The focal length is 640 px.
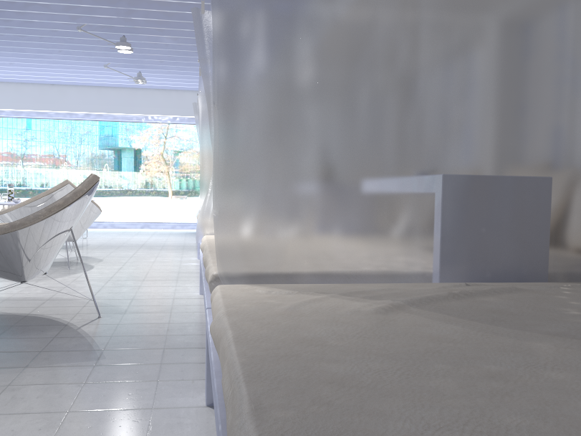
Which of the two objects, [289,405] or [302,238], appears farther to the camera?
[302,238]

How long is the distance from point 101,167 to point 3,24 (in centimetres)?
582

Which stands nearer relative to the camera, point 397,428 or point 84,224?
point 397,428

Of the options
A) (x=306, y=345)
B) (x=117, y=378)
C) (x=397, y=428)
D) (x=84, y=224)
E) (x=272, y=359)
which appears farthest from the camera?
(x=84, y=224)

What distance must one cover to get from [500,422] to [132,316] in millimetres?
2899

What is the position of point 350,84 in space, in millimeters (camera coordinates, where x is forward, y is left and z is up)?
(2073, -196, 434)

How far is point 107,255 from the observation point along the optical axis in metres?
6.60

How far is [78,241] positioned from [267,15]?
699 centimetres

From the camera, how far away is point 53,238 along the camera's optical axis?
125 inches

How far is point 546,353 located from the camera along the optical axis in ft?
3.59

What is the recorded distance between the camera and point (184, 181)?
42.8 feet

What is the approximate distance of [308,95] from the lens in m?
2.06

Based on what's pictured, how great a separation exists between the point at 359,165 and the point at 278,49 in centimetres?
45

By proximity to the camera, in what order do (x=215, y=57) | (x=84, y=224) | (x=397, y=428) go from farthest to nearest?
(x=84, y=224), (x=215, y=57), (x=397, y=428)

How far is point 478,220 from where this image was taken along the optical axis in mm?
2163

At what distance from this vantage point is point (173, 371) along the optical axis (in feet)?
7.80

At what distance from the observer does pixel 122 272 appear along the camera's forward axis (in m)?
5.28

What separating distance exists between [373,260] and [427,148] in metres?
0.42

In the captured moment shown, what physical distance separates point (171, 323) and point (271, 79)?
5.38 ft

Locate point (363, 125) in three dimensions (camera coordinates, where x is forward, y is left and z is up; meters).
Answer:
(2.08, -0.24, 0.30)

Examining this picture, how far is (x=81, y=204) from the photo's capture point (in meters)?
3.27

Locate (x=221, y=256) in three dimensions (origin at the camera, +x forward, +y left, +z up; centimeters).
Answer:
(200, 22, -12)

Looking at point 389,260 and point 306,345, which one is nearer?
point 306,345
